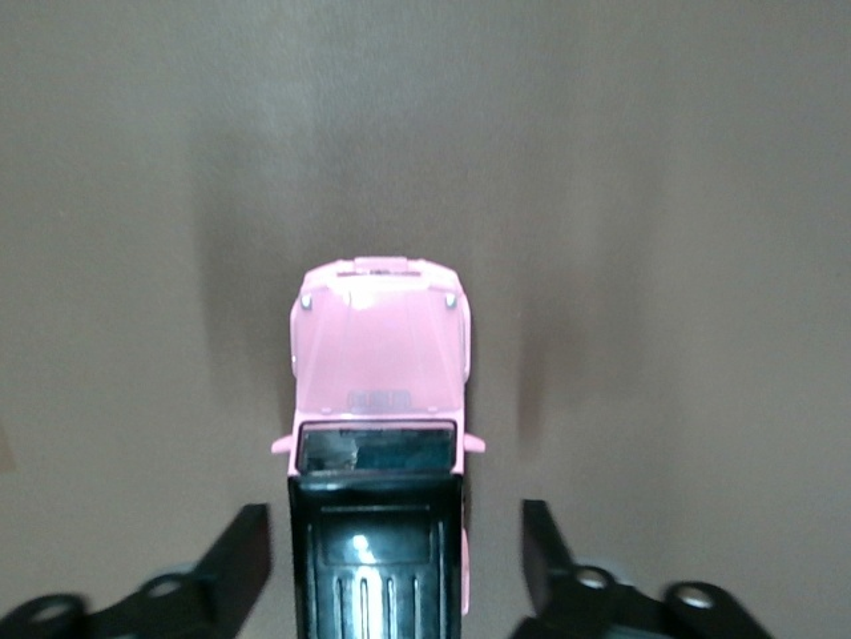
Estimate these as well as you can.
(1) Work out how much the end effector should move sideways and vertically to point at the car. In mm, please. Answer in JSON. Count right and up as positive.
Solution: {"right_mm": -2, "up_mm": 37}
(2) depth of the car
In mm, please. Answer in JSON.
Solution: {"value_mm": 129}
